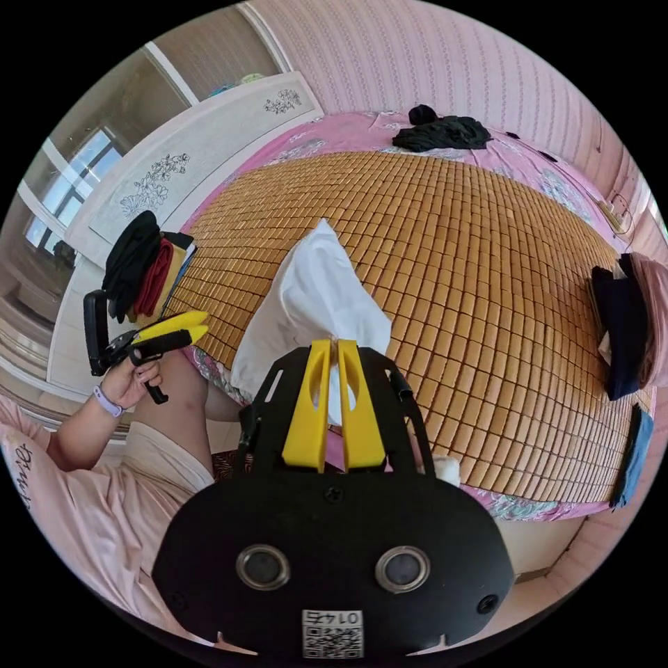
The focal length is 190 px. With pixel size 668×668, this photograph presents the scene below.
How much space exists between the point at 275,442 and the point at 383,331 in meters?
0.21

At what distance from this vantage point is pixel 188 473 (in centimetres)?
23.9

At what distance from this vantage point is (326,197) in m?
0.42

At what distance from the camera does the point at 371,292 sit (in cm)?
29.9

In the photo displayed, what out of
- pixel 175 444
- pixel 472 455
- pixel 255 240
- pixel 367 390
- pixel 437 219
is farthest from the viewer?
pixel 255 240

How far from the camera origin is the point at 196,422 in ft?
1.10

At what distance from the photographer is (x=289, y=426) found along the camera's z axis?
0.07 metres

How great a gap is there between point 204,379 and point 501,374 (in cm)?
59.0

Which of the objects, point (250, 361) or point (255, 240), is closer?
point (250, 361)

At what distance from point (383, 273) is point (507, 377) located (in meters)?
0.25

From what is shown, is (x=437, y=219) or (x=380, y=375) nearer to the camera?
(x=380, y=375)

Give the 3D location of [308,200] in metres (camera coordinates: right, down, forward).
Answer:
(-0.069, -0.366, 0.431)

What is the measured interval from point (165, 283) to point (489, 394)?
789mm

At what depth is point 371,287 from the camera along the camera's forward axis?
302mm

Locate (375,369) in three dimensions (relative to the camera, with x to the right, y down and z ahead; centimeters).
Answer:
(1.9, 1.4, 9.1)

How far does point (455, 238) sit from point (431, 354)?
0.781 feet

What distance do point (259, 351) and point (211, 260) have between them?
37.1 cm

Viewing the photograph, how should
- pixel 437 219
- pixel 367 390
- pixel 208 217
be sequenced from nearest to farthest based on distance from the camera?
pixel 367 390
pixel 437 219
pixel 208 217

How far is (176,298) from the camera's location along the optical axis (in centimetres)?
47.2

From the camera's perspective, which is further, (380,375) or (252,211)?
(252,211)

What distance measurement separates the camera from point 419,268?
29.5 centimetres

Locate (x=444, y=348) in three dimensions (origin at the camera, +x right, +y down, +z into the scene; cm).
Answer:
(15.3, 1.1, 24.5)

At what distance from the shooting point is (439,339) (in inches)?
9.89
